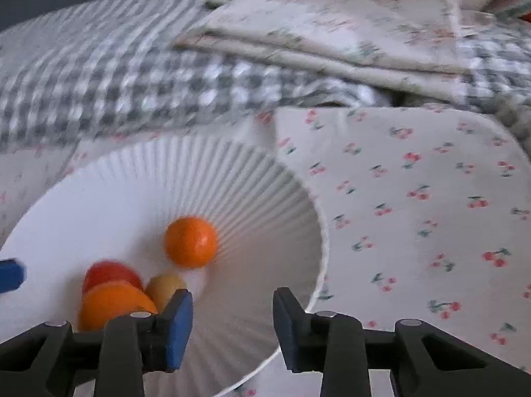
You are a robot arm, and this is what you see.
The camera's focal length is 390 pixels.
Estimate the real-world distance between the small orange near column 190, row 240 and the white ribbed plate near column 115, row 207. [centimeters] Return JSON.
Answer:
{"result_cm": 8.1}
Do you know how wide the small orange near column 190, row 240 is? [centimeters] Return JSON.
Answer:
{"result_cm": 3.3}
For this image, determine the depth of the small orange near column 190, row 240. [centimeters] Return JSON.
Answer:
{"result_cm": 23.4}
